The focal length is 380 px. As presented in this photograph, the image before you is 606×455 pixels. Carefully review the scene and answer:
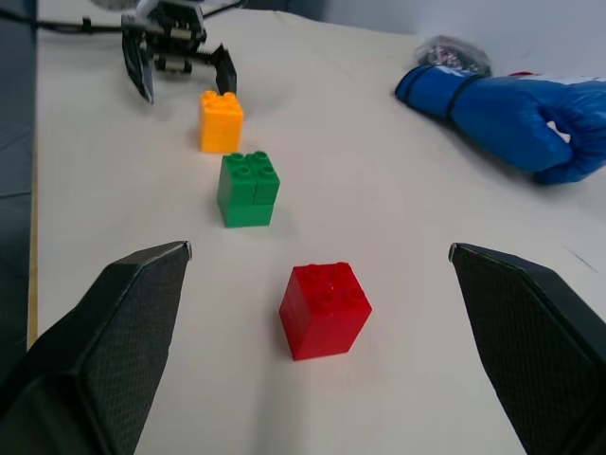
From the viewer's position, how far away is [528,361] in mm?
68

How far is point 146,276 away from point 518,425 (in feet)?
0.25

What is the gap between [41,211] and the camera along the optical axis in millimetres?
223

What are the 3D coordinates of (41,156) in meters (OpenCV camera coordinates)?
(-0.180, -0.049, 0.259)

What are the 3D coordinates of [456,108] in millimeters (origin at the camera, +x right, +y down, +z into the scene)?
(197, -147, 462)

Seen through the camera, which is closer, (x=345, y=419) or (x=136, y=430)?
(x=136, y=430)

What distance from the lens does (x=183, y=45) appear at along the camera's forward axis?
349mm

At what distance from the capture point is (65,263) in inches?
7.93

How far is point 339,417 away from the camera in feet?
0.56

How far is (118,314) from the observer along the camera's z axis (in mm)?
62

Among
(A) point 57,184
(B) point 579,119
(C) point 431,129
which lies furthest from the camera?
(C) point 431,129

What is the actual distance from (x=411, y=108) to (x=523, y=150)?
16.9 centimetres

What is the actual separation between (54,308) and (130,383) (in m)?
0.14

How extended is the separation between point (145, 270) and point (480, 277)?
0.241 ft

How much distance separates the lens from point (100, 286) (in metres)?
0.07

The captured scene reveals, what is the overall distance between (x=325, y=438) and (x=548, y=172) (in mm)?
388

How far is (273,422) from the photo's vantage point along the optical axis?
0.16 metres

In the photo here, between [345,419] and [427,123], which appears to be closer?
[345,419]

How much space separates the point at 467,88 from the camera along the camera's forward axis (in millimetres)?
462

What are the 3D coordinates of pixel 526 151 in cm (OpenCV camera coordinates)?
(23.9, -7.9, 38.7)

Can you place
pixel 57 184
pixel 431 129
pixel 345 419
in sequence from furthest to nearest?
pixel 431 129 → pixel 57 184 → pixel 345 419

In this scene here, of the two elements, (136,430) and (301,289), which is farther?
(301,289)

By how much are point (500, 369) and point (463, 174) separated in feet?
1.19
